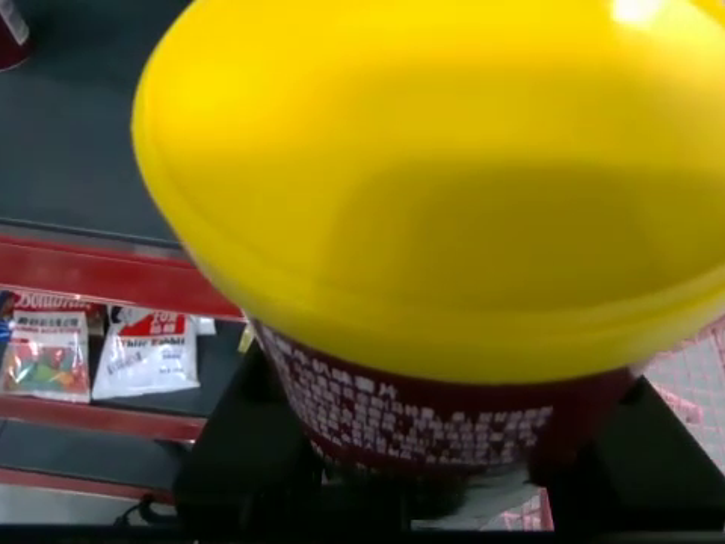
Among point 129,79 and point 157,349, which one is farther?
point 157,349

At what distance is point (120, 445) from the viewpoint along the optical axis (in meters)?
1.002

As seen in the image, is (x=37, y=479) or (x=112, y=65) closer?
(x=112, y=65)

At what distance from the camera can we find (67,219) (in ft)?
1.011

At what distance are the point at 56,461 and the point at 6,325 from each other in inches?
17.33

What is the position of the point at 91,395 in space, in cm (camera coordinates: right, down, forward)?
(-35.5, 16.2, 66.0)

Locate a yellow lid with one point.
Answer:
(475, 180)

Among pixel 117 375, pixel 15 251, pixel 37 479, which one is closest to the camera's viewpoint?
pixel 15 251

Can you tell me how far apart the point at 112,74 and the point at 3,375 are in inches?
19.09

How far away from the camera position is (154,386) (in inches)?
25.96

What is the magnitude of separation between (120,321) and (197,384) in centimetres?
13.3

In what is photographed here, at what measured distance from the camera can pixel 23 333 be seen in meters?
0.669

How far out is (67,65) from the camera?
0.386m

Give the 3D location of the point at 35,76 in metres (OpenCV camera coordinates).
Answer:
(-0.244, -0.146, 0.379)

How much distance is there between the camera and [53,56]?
0.390 metres

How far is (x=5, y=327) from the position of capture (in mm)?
688

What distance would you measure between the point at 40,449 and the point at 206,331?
1.924ft

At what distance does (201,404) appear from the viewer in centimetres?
66.4
